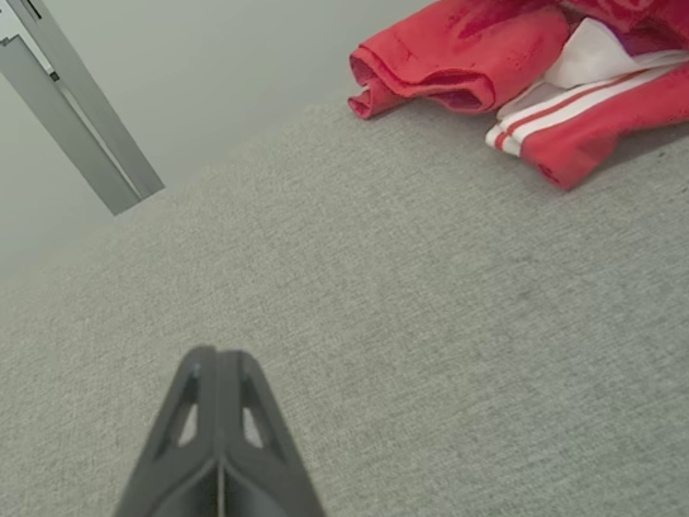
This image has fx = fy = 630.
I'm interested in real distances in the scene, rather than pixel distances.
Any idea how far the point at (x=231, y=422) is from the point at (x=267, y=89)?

66.9 cm.

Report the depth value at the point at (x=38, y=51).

62.3 cm.

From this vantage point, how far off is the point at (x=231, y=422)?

8.3 cm.

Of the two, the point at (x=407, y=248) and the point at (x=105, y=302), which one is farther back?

The point at (x=105, y=302).

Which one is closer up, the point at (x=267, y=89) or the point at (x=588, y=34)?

The point at (x=588, y=34).

